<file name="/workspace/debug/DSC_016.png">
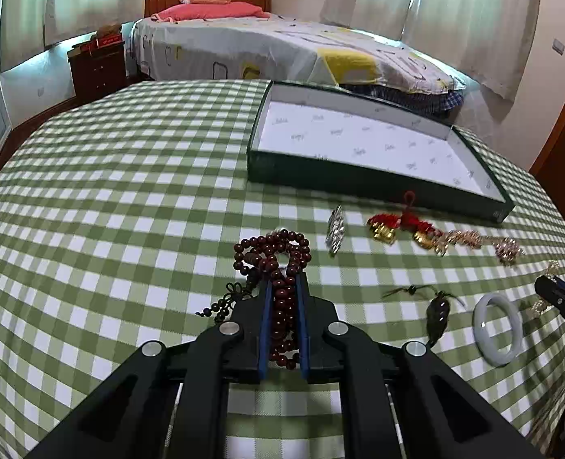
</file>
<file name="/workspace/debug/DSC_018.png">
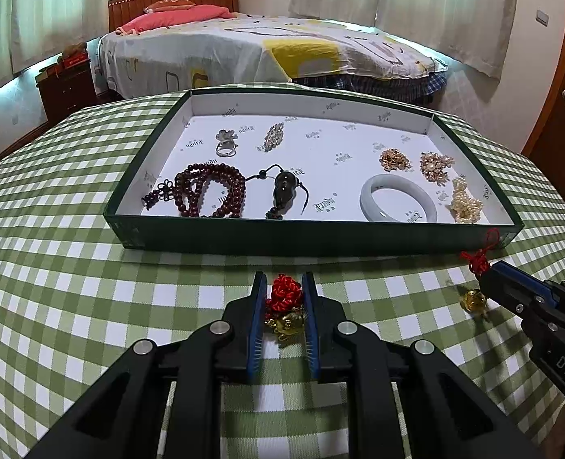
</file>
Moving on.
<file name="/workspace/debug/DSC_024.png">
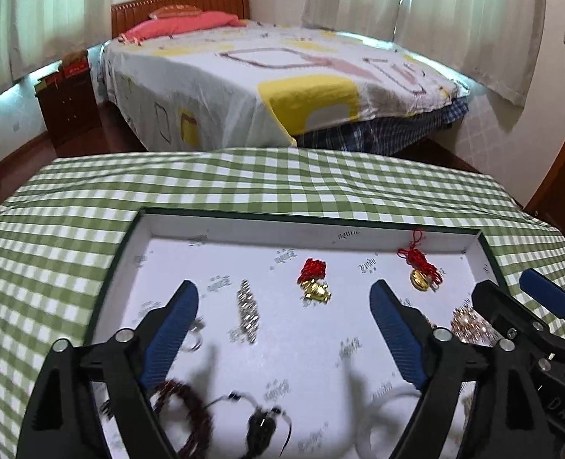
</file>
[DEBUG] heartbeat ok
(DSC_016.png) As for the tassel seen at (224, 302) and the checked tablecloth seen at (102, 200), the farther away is the checked tablecloth.
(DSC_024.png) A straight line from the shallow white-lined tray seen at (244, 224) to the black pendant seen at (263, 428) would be 5.9in long.
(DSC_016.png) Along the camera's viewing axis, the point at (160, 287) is 5.9in out.
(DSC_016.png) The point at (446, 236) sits 8.3in from the camera.
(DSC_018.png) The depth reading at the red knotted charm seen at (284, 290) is 4.6in.
